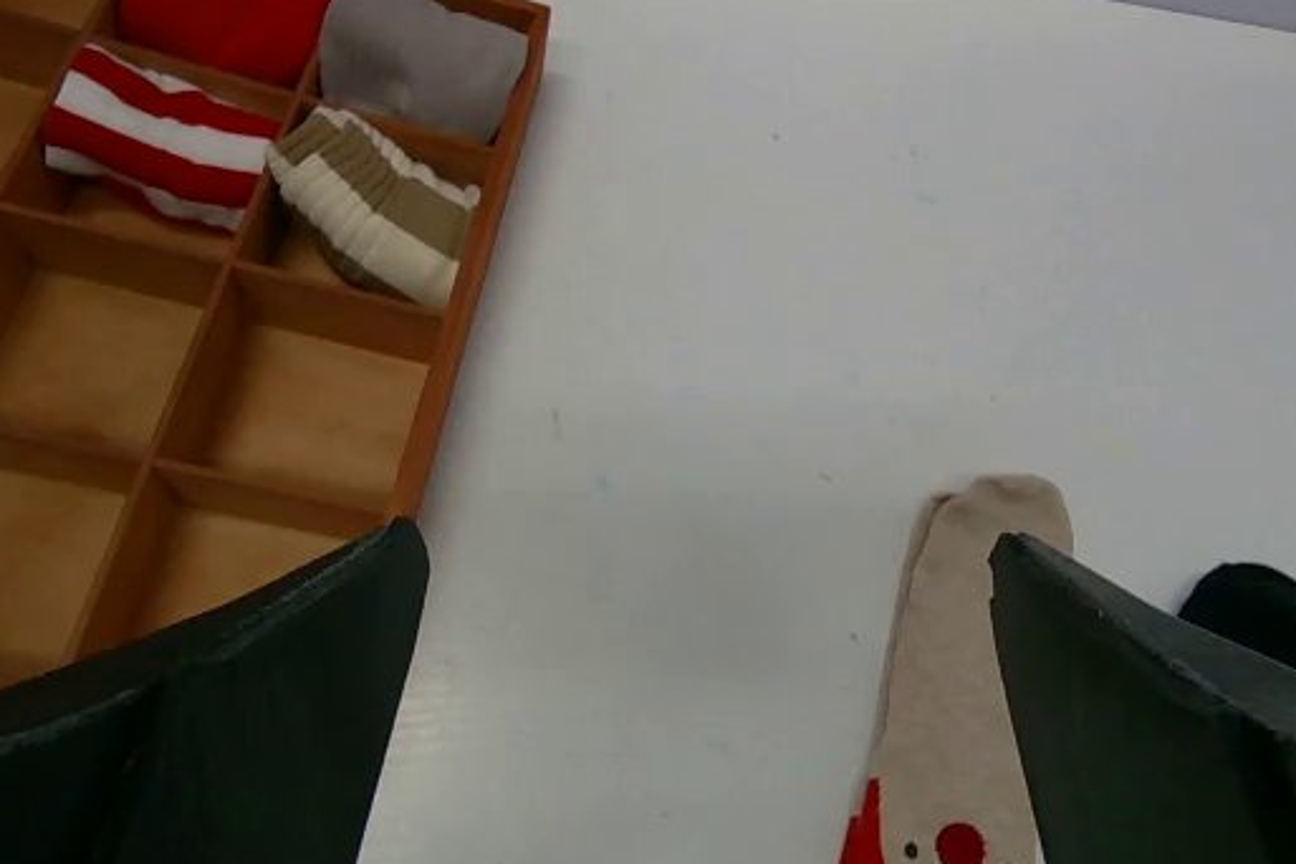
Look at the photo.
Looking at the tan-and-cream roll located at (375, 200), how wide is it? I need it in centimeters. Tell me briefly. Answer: About 5.7 cm, judging by the image.
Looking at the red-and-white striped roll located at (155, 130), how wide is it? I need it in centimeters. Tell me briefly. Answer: About 5.2 cm, judging by the image.
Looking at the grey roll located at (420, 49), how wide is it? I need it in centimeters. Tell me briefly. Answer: About 5.6 cm, judging by the image.
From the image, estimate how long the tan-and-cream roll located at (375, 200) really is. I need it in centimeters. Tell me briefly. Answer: I make the tan-and-cream roll located at (375, 200) about 8.2 cm.
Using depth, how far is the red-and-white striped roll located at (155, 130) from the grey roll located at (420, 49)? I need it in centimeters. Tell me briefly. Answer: I'd say 11.0 cm.
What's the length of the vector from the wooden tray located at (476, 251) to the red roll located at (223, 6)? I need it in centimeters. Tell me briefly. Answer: It comes to 15.8 cm.
